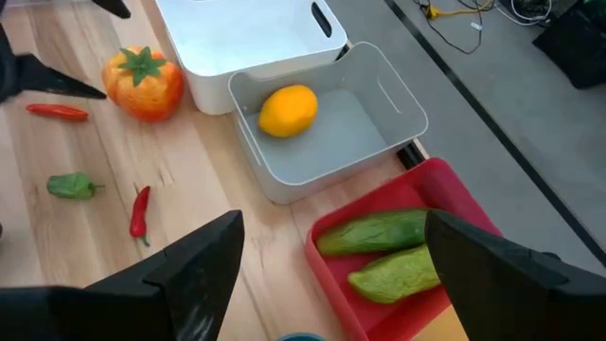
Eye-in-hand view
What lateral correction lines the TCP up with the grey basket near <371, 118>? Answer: 78 mm right
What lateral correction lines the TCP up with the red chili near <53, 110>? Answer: 282 mm left
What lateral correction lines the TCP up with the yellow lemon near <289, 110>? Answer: 31 mm left
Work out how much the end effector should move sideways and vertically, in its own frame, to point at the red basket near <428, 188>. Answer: 136 mm right, then 92 mm down
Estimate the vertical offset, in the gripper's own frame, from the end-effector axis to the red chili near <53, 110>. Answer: 3 mm up
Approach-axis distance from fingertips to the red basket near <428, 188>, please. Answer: approx. 246 mm
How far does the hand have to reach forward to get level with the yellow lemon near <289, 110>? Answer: approx. 255 mm
